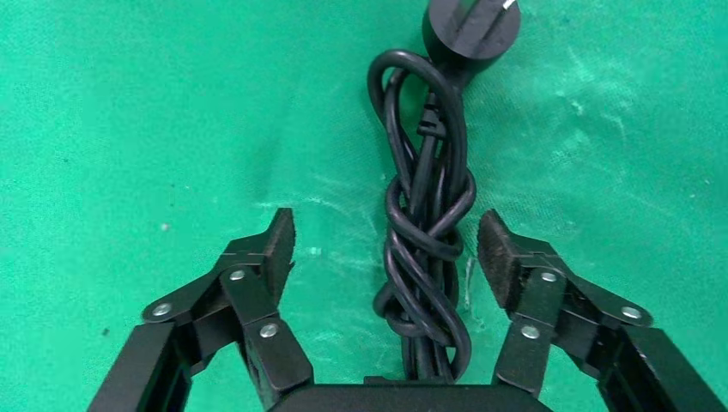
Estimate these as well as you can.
### From the camera, how far is pixel (684, 320) in cm? Round it.
The depth is 17cm.

### Find the depth of pixel (396, 289). Use cm. Round it.
The camera is 15cm from pixel (396, 289).

### From where this photo was taken, how far away is pixel (671, 193) in cm? Round it.
That's 16cm.

### What's the z-distance of pixel (676, 191) from the camera in cm? Round it.
It's 16cm away.

### How much distance separates the camera from pixel (671, 136) in cm? Round it.
Pixel (671, 136) sits about 16cm away.

### Tell me the distance from the viewpoint to pixel (18, 291). Use cm. Round it.
Around 18cm.

### how far away is pixel (83, 75) from the camera in this shot
Use cm. Round it.
Looks like 16cm.

### how far between pixel (671, 136) and pixel (83, 75)
Use cm. Round it.
26cm or so.

